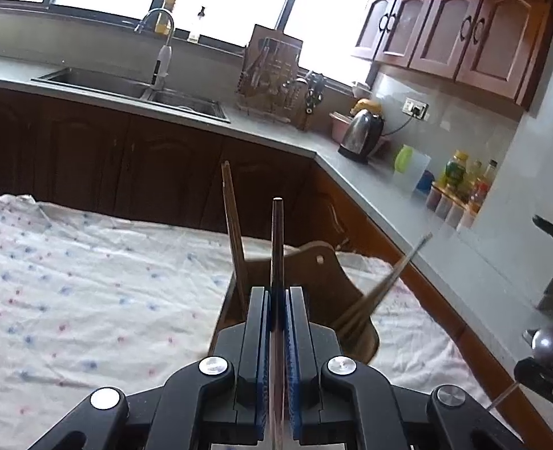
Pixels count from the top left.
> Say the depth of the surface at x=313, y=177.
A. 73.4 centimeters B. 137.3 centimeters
B
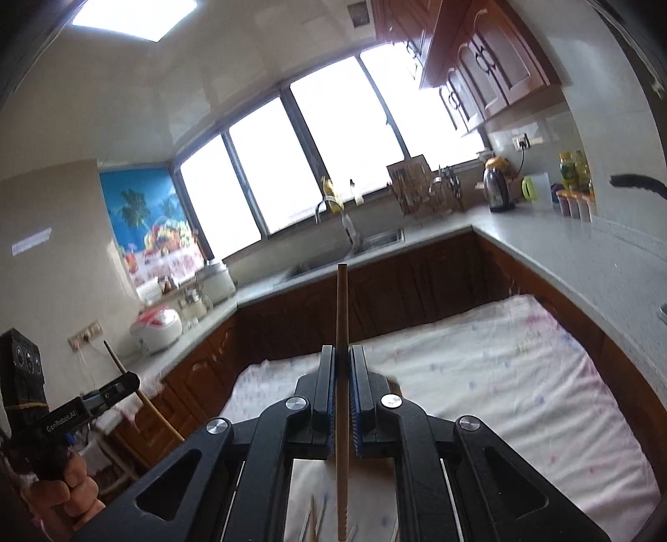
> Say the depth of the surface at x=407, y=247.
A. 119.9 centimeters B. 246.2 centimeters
A
